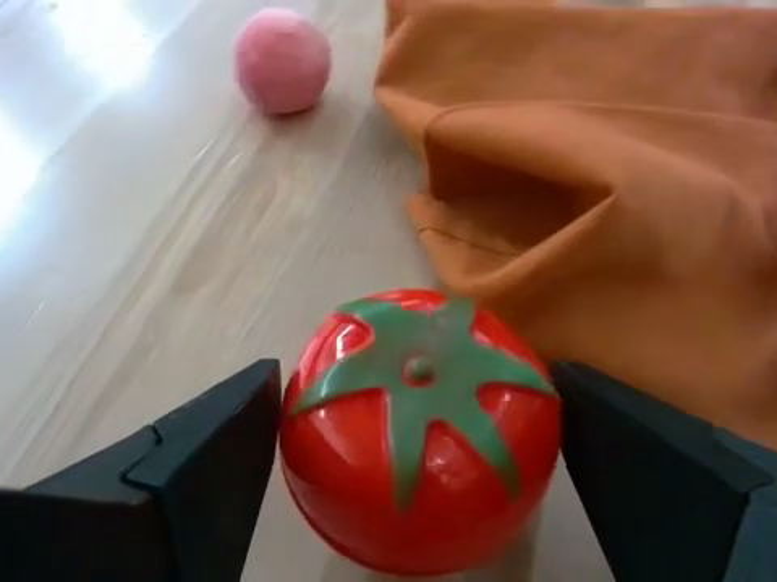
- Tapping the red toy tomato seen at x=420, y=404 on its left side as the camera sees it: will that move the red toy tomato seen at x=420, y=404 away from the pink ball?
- Yes.
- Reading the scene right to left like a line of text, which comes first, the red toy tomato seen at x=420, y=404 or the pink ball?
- The red toy tomato.
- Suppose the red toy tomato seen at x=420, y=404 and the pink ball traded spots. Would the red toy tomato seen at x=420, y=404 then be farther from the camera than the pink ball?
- Yes.
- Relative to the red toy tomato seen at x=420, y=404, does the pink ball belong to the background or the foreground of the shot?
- The background.
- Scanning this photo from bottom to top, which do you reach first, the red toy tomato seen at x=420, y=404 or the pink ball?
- The red toy tomato.
